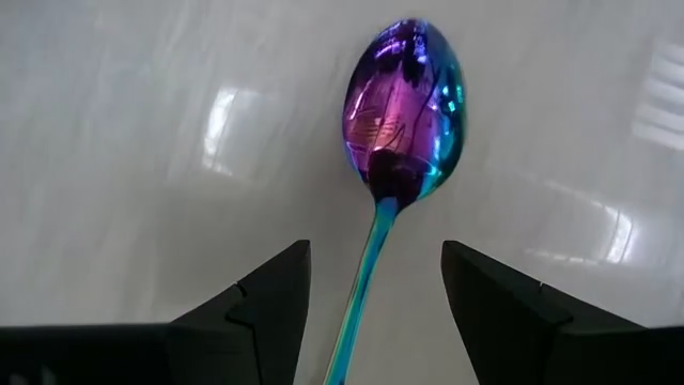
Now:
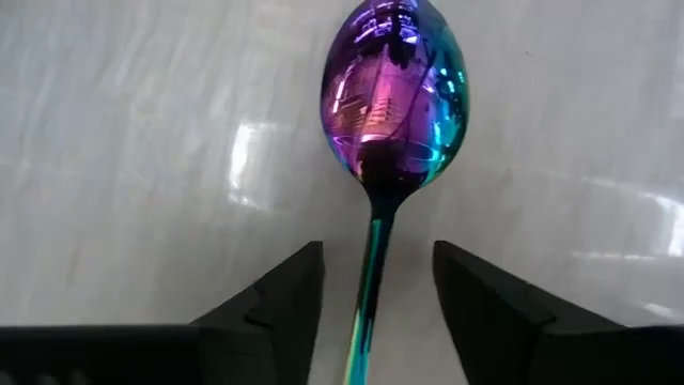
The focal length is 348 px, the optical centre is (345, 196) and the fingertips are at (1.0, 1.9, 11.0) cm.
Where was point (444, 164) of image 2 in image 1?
[440, 179]
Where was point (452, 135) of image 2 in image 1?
[449, 148]
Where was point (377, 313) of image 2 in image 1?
[365, 308]
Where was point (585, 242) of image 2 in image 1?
[543, 243]
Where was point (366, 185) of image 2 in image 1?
[372, 191]
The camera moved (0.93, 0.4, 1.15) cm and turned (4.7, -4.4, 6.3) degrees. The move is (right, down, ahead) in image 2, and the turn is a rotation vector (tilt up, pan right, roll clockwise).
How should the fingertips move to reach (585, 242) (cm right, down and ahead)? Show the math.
Match in image 1: (543, 243)
Lens distortion: small
Without the rotation = (543, 243) rotated by (-4.7, 4.4, -6.3) degrees = (589, 250)
Parallax in y = 250 - 242 = 8 px, too small to triangulate
Estimated depth ≈ 11.5 cm
Right of the camera = (x - centre x) × depth / focal length = (585 - 345) × 11.5 / 348 = 7.9 cm
Down from the camera = (y - centre y) × depth / focal length = (242 - 196) × 11.5 / 348 = 1.5 cm
From the fingertips = (right, down, depth) - fingertips = (7.9, 1.5, 11.5) - (1.0, 1.9, 11.0) = (6.9, -0.4, 0.5) cm
Is that point where the fingertips would close? no
